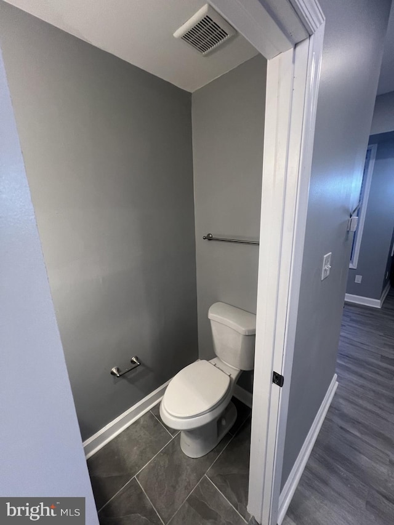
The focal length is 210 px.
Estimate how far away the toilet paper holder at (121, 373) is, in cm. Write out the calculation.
Endpoints: (111, 375), (139, 359)
Actual size ~ 21.9 cm
Size in the image = sqrt((139 - 111)**2 + (375 - 359)**2) = 32 px
Distance from the camera = focal length * actual size / size in the image = 210 * 21.9 / 32 = 143.7 cm
